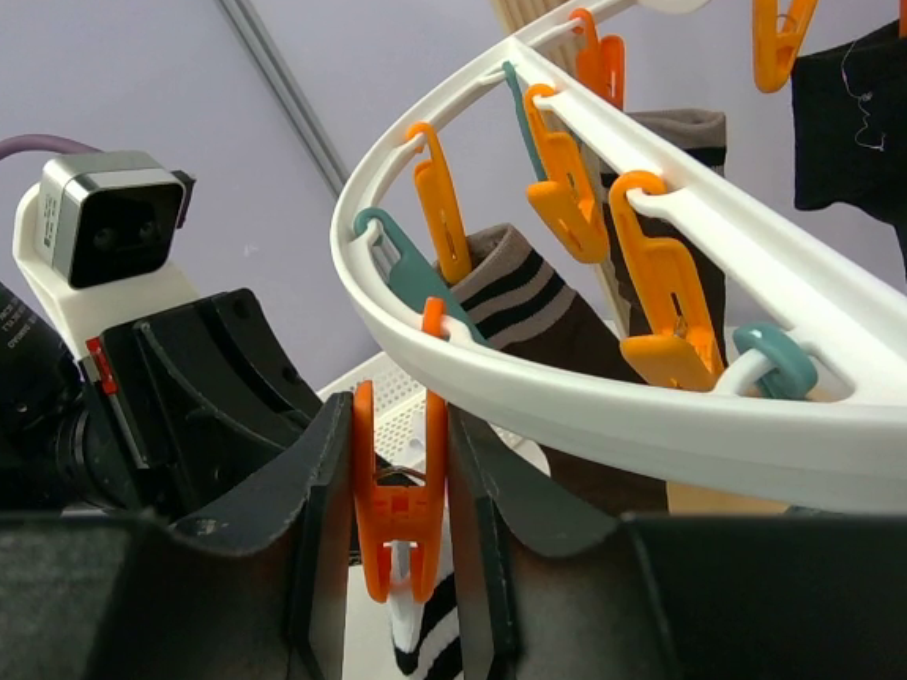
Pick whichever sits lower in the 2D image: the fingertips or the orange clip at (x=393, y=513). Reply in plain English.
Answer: The orange clip at (x=393, y=513) is lower in the 2D image.
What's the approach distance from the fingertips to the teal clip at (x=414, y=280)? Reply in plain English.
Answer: Looks like 1.5 inches.
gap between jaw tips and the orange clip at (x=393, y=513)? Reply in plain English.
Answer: The fingertips are 1.0 inches from the orange clip at (x=393, y=513).
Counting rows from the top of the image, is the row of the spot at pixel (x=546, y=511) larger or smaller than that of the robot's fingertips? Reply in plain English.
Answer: The row number is larger for the spot at pixel (x=546, y=511).
